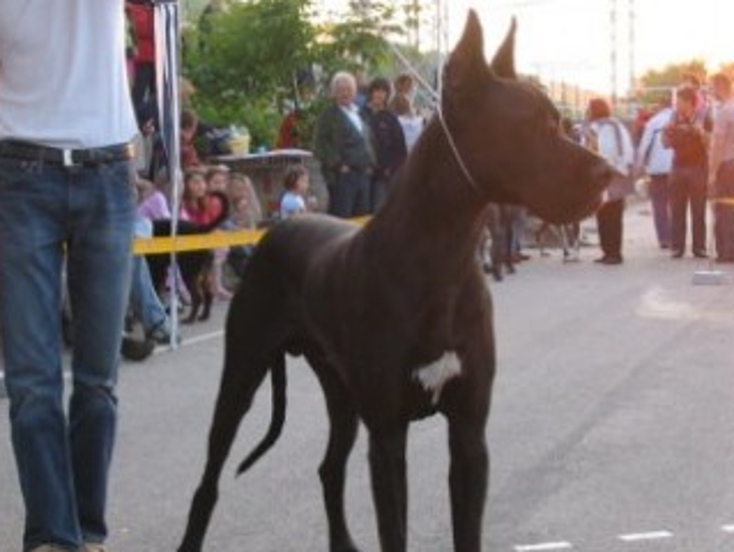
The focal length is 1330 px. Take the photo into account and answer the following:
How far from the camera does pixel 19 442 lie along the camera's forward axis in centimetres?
402

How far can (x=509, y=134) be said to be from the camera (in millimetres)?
3243

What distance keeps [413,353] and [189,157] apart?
9348mm

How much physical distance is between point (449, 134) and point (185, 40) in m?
17.7

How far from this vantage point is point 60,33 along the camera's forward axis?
394 centimetres

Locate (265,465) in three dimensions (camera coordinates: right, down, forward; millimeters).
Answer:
(-433, 812, 5694)

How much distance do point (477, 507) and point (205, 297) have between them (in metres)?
8.22

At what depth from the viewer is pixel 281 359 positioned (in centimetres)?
426

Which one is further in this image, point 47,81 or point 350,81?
point 350,81

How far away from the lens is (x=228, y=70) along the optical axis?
19.9m

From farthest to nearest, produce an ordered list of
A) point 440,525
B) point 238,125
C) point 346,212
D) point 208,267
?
point 238,125, point 346,212, point 208,267, point 440,525

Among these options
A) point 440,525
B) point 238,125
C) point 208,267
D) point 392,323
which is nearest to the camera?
point 392,323

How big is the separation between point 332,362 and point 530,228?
15.0 m

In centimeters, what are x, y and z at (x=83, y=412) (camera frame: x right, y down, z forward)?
(-88, 43, 415)

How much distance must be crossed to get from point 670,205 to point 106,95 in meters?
13.0

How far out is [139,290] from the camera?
9.51 m

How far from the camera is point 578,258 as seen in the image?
54.1ft

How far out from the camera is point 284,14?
19199mm

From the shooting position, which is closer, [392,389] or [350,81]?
[392,389]

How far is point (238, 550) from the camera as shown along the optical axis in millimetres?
4479

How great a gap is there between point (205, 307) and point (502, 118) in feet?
27.7

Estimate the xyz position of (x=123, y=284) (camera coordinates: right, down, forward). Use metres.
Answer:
(-0.76, 0.03, 4.16)
